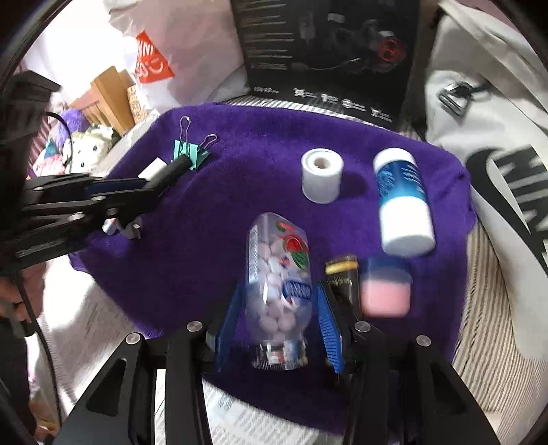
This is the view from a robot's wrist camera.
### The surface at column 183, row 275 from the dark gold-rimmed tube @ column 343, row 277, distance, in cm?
11.3 centimeters

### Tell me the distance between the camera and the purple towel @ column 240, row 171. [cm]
18.5 centimeters

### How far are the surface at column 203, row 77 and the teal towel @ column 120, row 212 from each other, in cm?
The camera can't see the teal towel from here.

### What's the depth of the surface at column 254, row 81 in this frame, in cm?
23.8 centimeters

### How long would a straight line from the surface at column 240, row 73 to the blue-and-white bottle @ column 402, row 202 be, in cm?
27.8 centimeters

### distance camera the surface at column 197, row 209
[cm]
17.1 centimeters

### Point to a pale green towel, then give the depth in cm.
I can't find the pale green towel in this picture.

